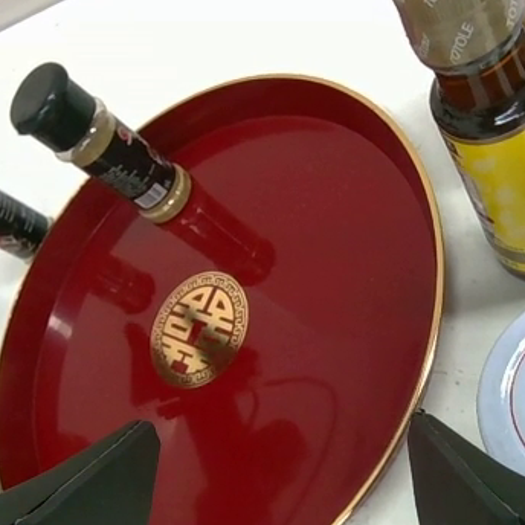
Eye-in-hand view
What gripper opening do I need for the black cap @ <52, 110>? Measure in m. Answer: 0.041 meters
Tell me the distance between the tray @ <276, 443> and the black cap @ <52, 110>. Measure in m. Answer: 0.201 meters
